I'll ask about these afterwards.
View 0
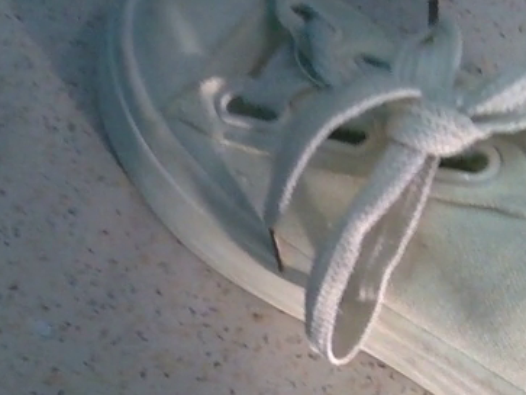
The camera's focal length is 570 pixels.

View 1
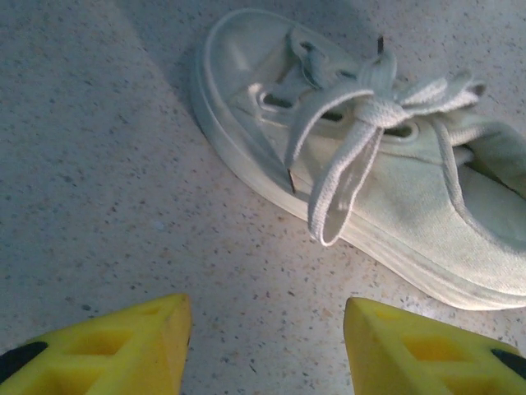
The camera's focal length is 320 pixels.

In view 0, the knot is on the right.
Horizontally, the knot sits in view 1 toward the right.
